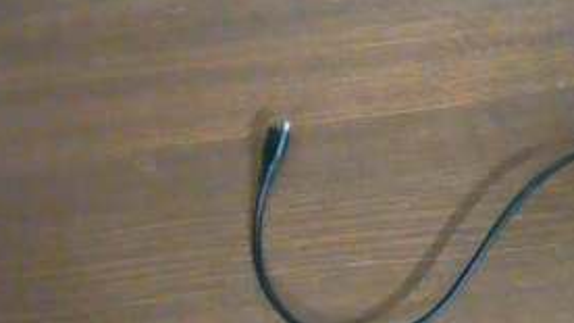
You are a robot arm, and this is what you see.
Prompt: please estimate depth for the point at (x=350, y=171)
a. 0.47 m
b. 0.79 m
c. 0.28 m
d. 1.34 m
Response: a

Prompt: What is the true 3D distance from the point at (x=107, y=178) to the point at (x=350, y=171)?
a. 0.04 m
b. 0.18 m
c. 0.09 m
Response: b

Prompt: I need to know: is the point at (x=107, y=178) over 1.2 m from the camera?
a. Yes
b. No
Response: b

